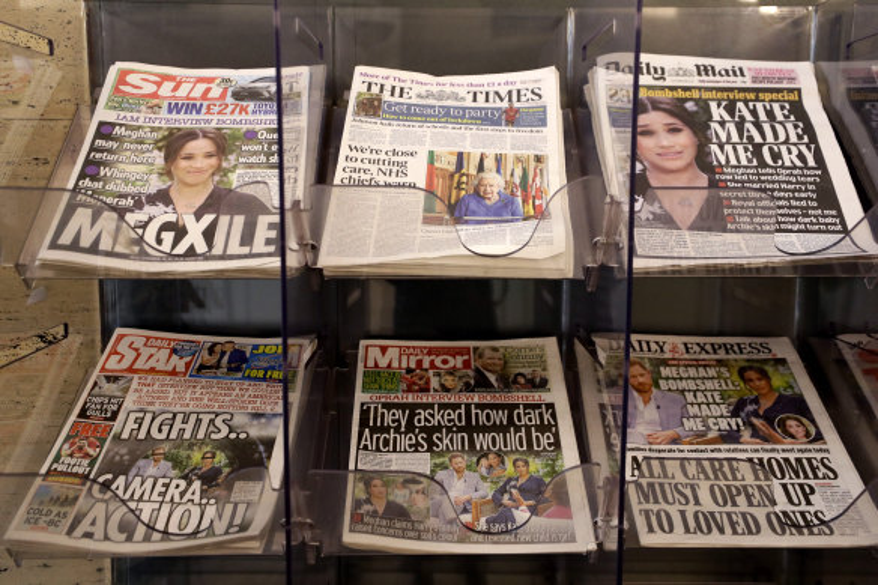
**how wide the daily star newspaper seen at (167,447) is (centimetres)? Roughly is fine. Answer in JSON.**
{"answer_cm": 29}

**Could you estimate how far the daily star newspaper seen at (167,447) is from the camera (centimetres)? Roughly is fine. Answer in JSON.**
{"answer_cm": 131}

